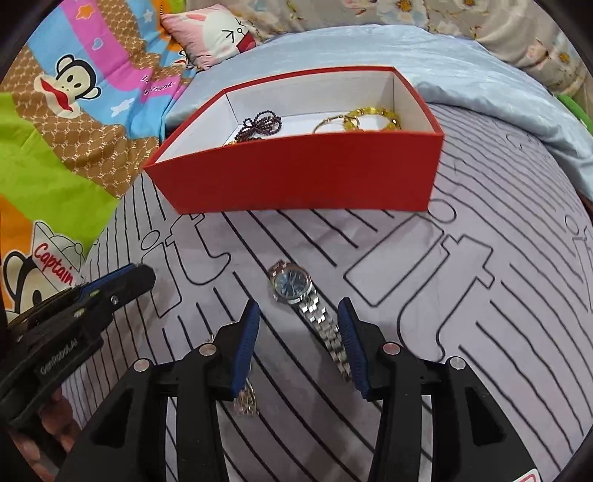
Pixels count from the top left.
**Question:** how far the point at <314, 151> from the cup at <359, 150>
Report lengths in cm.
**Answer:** can't see any cup

**Question:** Tell me how far it is between the silver wristwatch at <293, 287> and the point at <135, 340>. Report lengths in cm.
**Answer:** approximately 14.2 cm

